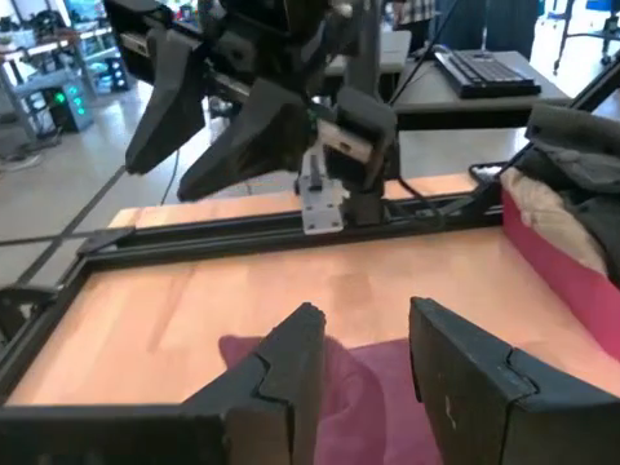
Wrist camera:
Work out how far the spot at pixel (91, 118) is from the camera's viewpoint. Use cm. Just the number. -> 489.9
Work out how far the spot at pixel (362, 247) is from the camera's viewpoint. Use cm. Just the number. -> 53.6
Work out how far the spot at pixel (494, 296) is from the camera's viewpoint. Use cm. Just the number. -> 42.9
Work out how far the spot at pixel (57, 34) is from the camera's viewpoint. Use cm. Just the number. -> 462.1
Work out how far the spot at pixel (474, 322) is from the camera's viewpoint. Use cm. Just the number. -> 40.1
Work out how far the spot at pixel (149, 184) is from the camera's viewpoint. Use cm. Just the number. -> 310.0
